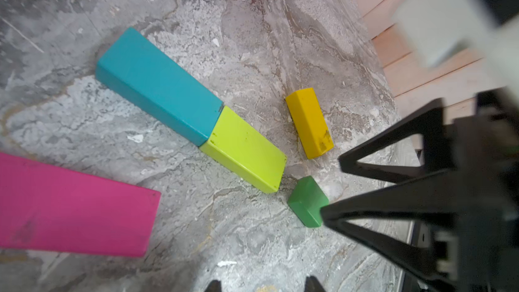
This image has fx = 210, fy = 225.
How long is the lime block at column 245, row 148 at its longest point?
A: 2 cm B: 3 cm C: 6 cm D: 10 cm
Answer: C: 6 cm
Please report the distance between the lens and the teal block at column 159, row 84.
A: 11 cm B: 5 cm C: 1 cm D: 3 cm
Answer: A: 11 cm
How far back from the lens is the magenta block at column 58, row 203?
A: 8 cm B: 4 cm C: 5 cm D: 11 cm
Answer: A: 8 cm
